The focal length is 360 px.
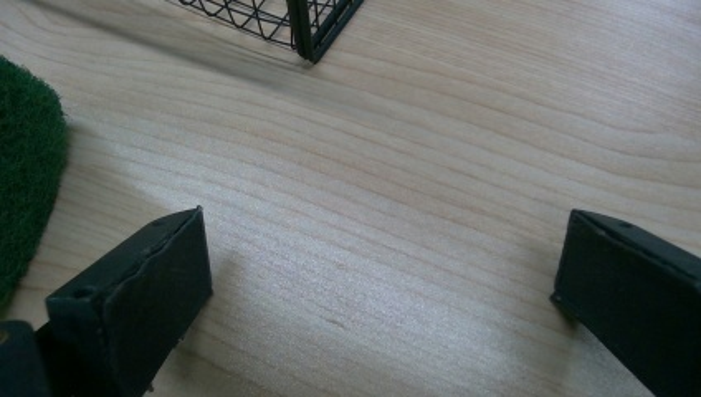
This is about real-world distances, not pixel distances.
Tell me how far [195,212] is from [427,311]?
62 mm

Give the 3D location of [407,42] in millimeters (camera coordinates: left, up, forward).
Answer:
(-22, 60, 138)

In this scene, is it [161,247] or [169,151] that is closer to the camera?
[161,247]

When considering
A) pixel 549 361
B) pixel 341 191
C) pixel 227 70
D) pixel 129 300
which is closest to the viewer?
pixel 129 300

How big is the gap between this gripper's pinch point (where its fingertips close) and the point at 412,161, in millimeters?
21

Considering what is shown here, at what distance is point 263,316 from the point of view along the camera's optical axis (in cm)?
9.4

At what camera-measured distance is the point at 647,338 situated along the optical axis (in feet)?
0.208

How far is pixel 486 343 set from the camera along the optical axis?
0.298 ft

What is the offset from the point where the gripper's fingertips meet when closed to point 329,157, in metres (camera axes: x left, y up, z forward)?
(0.015, 0.019, 0.002)

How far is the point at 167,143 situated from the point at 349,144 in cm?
6.0

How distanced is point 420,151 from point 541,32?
7.6cm

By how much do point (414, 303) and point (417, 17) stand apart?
113 mm

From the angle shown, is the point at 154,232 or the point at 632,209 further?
the point at 632,209

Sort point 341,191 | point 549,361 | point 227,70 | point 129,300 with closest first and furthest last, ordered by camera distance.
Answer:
point 129,300
point 549,361
point 341,191
point 227,70

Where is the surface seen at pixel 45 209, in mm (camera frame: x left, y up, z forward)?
(89, -3, 105)

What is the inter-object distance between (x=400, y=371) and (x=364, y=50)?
11.0 centimetres

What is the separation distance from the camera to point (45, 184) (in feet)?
0.343

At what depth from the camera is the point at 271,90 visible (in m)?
0.127

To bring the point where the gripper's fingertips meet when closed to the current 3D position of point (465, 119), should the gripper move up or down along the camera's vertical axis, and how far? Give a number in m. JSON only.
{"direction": "up", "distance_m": 0.033}

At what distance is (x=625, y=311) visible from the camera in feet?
0.219

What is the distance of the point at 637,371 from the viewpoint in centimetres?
6.6

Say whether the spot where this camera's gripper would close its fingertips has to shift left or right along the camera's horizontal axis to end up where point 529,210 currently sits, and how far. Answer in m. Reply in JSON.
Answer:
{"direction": "right", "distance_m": 0.044}

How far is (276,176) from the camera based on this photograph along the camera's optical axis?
0.112 metres

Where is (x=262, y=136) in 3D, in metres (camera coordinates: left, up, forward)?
(0.029, 0.020, 0.119)

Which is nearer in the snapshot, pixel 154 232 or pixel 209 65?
pixel 154 232

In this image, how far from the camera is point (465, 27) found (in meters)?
0.141
